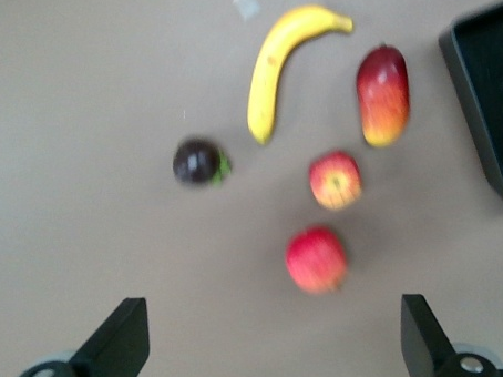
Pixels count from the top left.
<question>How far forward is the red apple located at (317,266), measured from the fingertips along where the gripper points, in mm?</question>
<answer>Roughly 363mm</answer>
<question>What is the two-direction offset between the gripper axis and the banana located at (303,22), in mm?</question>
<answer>Right 7mm, then up 174mm</answer>
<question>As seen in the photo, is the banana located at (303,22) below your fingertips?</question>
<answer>No</answer>
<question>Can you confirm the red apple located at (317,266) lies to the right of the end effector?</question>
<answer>Yes</answer>
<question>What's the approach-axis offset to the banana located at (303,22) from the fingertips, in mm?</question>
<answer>Roughly 362mm</answer>
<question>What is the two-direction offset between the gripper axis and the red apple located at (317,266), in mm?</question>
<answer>Right 25mm, then down 124mm</answer>
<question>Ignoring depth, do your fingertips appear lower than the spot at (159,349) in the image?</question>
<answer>No</answer>
